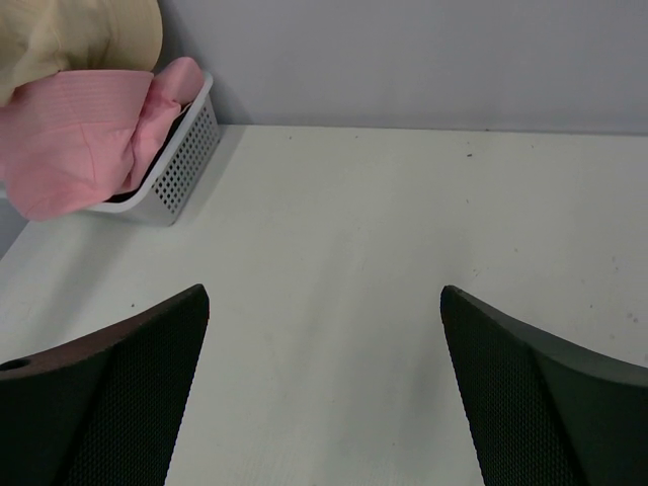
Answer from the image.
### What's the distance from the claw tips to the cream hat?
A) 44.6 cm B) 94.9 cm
A)

